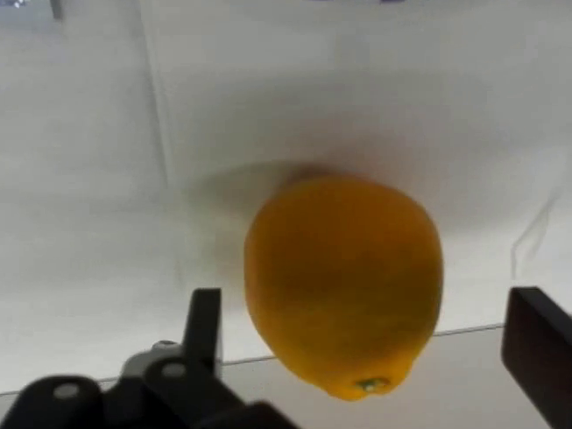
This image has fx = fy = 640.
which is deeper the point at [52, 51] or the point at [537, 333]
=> the point at [52, 51]
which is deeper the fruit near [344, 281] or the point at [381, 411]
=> the point at [381, 411]
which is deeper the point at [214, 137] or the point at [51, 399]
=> the point at [214, 137]
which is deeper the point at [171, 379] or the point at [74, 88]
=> the point at [74, 88]
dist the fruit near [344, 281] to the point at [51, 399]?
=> 9 cm
